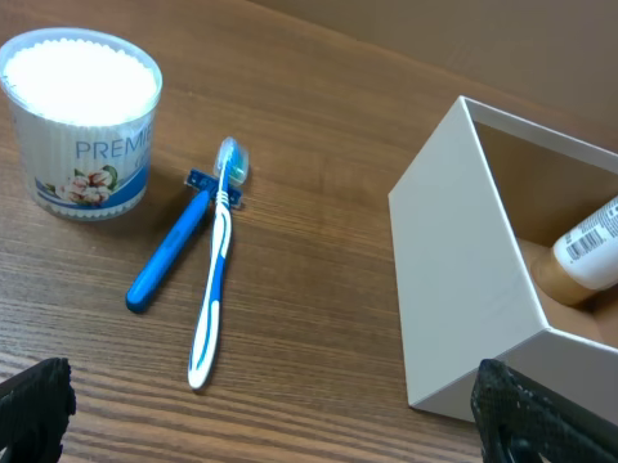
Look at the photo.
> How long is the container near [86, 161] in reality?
4.3 in.
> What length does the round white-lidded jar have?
4.3 in.
